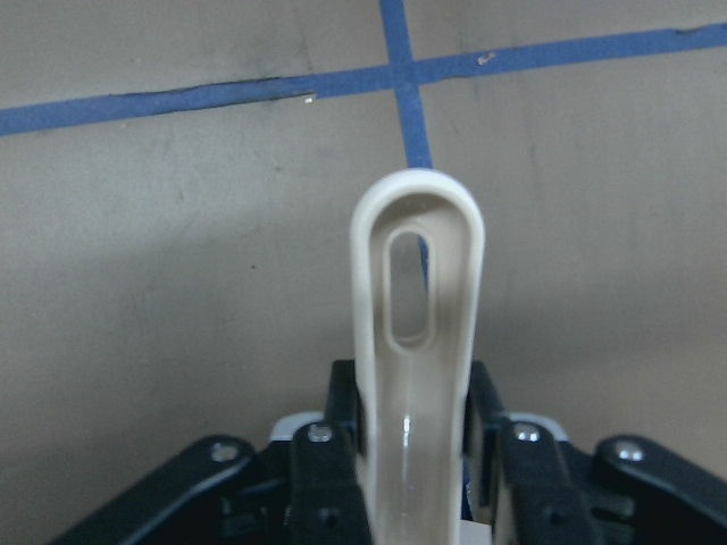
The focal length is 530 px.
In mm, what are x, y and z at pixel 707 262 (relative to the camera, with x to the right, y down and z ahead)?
(149, -4, 231)

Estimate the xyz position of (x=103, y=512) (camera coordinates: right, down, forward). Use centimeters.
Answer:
(-4.3, 3.9, 8.5)

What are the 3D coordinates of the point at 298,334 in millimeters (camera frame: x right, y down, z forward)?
(-29, 26, 217)

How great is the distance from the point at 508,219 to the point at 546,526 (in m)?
0.16

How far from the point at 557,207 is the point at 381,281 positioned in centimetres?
11.8

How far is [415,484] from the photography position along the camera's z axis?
15.8 cm

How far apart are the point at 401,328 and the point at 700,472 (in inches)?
5.25

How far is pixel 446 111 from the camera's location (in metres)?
0.22

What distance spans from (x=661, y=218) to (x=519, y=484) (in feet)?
0.60

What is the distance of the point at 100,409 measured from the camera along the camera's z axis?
0.21 metres

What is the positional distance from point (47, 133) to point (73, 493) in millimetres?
145

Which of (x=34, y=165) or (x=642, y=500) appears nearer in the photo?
(x=642, y=500)

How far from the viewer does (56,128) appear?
8.31 inches

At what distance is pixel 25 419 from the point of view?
0.21 meters

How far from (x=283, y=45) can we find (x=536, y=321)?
0.16m

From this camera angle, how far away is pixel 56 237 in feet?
0.69

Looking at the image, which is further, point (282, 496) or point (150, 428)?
point (150, 428)

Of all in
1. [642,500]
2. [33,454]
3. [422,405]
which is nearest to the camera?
[642,500]

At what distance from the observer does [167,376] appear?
0.699ft

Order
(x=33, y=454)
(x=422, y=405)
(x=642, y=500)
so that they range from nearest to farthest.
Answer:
(x=642, y=500), (x=422, y=405), (x=33, y=454)

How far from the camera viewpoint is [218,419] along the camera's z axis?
0.21 meters

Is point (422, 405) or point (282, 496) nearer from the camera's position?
point (282, 496)

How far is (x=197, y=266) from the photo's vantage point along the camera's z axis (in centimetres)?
21.5
